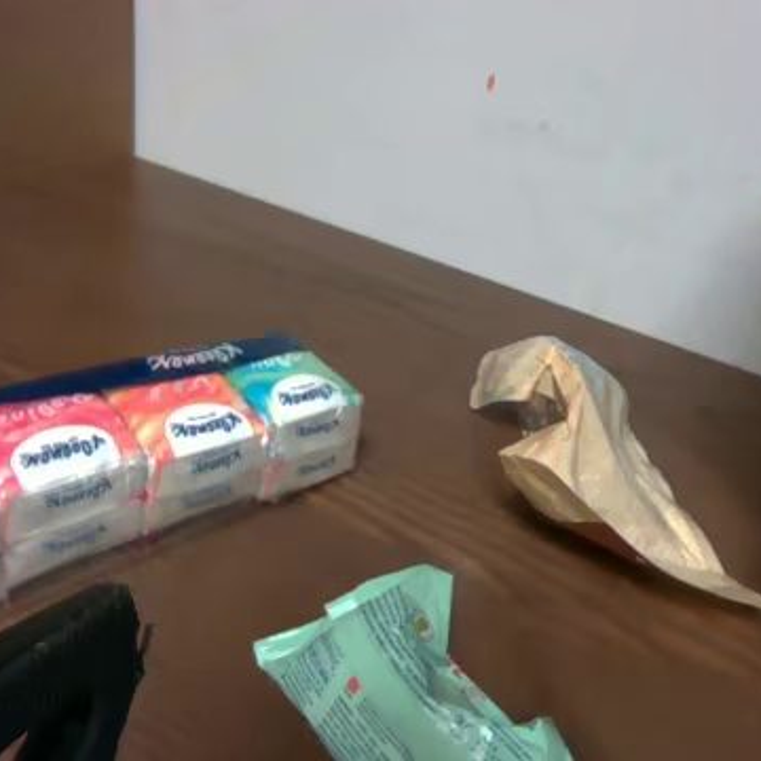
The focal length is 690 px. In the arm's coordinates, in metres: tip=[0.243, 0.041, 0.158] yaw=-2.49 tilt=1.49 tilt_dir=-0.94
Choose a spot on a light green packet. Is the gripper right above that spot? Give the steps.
Light green packet: at (362, 666)
Spot straight below the gripper: below the picture
Gap right in the picture ≈ -0.006 m
Gap up in the picture ≈ 0.088 m
Picture right, in the arm's axes = (cos(yaw), sin(yaw)) = (cos(-2.49), sin(-2.49)) = (-0.795, -0.606)
Picture up, in the arm's axes = (-sin(yaw), cos(yaw)) = (0.606, -0.795)
Move = gap right × picture right + gap up × picture up = -0.006 × (-0.795, -0.606) + 0.088 × (0.606, -0.795) = (0.058, -0.066) m
Goal = tip + move = (0.243, 0.041) + (0.058, -0.066) = (0.301, -0.025) m
Distance to move = √(0.058² + (-0.066)²) = 0.088 m
Lined up (within 0.02 m)? 0.088 ≥ 0.02, so no
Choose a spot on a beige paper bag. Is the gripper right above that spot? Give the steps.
Beige paper bag: at (582, 472)
Spot straight below the gripper: below the picture
Gap right in the picture ≈ 0.085 m
Gap up in the picture ≈ 0.207 m
Picture right, in the arm's axes = (cos(yaw), sin(yaw)) = (cos(-2.49), sin(-2.49)) = (-0.795, -0.606)
Picture up, in the arm's axes = (-sin(yaw), cos(yaw)) = (0.606, -0.795)
Move = gap right × picture right + gap up × picture up = 0.085 × (-0.795, -0.606) + 0.207 × (0.606, -0.795) = (0.058, -0.216) m
Goal = tip + move = (0.243, 0.041) + (0.058, -0.216) = (0.301, -0.175) m
Distance to move = √(0.058² + (-0.216)²) = 0.224 m
Lined up (within 0.02 m)? 0.224 ≥ 0.02, so no
